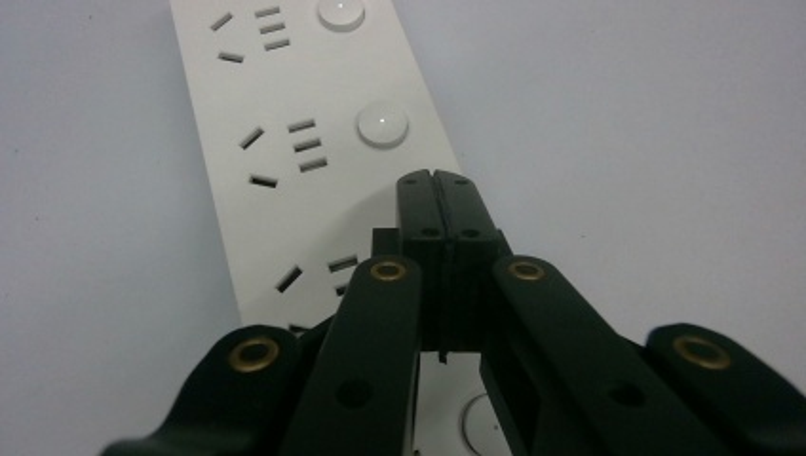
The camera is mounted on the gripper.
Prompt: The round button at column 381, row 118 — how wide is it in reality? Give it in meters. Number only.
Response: 0.014

